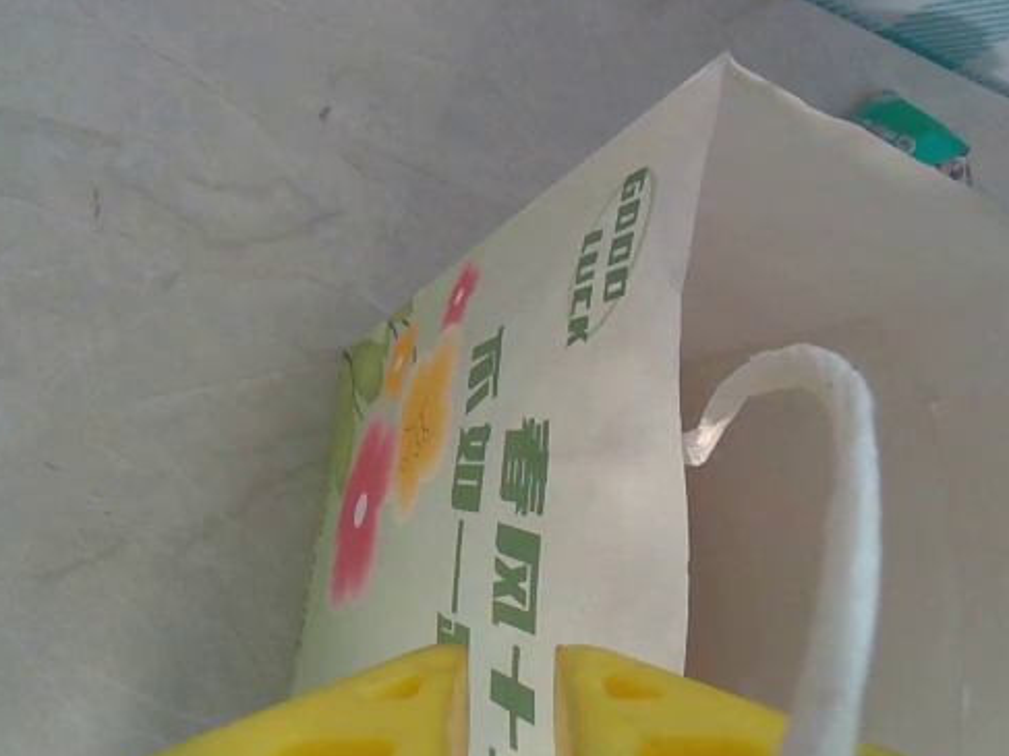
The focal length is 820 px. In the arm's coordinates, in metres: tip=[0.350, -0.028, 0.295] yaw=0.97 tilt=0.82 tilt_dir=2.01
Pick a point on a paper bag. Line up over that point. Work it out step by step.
Paper bag: pixel (514, 514)
Spot straight below the gripper: (191, 604)
Offset right in the image ≈ 0.035 m
Offset up in the image ≈ 0.024 m
Image right, in the arm's axes = (cos(yaw), sin(yaw)) = (cos(0.97), sin(0.97)) = (0.565, 0.825)
Image up, in the arm's axes = (-sin(yaw), cos(yaw)) = (-0.825, 0.565)
Move = offset right · image right + offset up · image up = 0.035 · (0.565, 0.825) + 0.024 · (-0.825, 0.565) = (0.000, 0.042) m
Target = tip + move = (0.350, -0.028) + (0.000, 0.042) = (0.350, 0.014) m
Length of the move = √(0.000² + 0.042²) = 0.042 m
Lined up before moving (within 0.02 m)? 0.042 ≥ 0.02, so no
